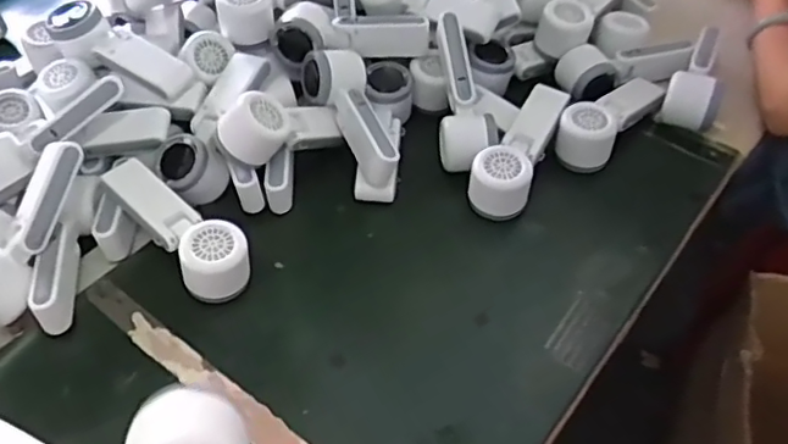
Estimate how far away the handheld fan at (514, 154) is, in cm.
70.3
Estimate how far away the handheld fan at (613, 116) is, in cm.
73.4
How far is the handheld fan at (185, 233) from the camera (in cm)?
63.1
